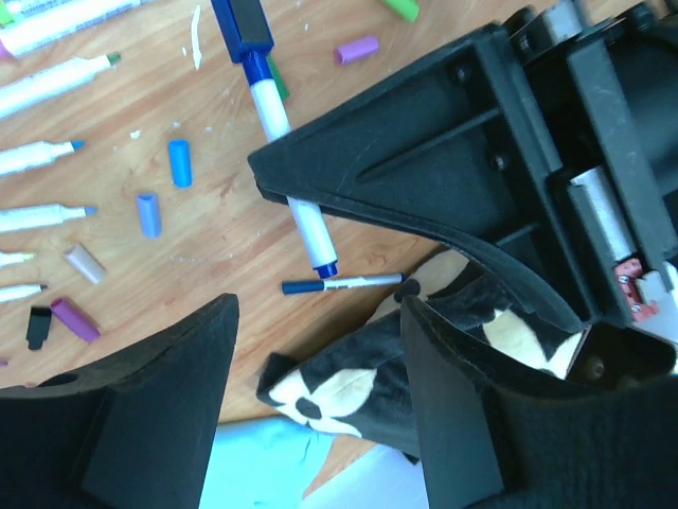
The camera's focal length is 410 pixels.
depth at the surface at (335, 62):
298 millimeters
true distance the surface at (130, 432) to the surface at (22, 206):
252 millimeters
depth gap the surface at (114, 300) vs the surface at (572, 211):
197 millimeters
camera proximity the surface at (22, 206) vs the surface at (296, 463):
The surface at (22, 206)
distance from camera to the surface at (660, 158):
124 millimeters
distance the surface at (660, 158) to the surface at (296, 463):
497 millimeters
